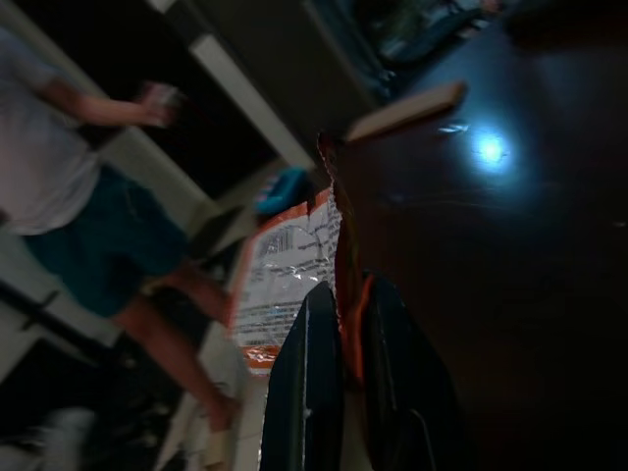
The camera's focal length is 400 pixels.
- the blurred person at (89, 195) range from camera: 102.1 cm
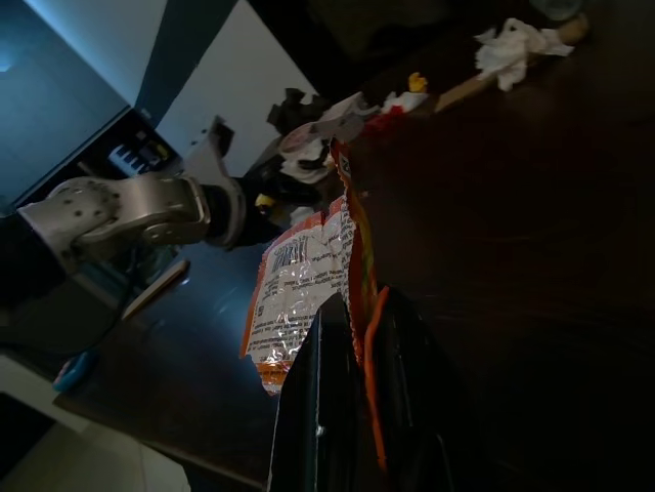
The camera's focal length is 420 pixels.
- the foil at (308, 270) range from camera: 14.6 cm
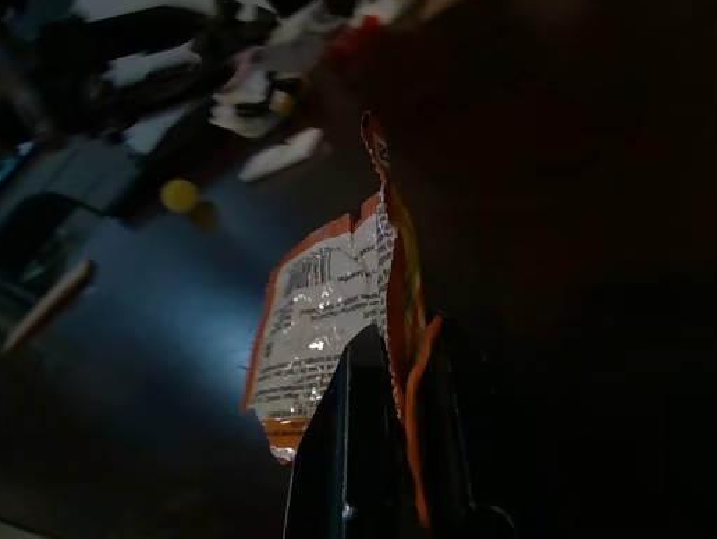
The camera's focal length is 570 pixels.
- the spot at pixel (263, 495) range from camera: 21.0 cm
